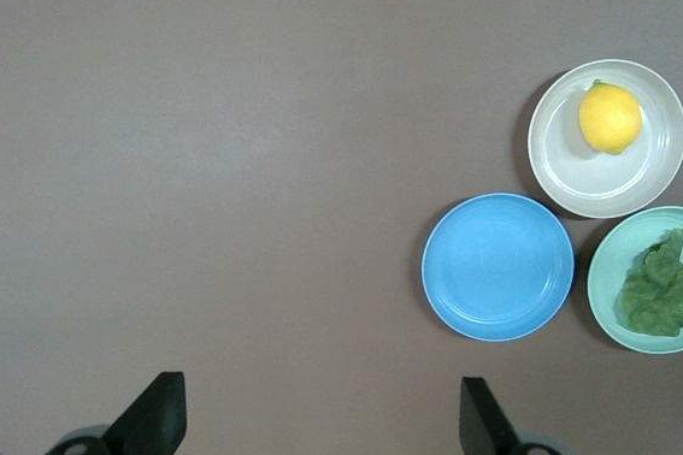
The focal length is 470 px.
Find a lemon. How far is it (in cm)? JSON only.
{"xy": [611, 117], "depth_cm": 54.2}
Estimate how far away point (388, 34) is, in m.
0.600
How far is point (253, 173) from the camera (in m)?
0.629
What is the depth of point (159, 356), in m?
0.667
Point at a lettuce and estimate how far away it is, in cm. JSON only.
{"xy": [661, 294], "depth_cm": 61.9}
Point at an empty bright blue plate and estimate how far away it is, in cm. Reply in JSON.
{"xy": [496, 267], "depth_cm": 62.6}
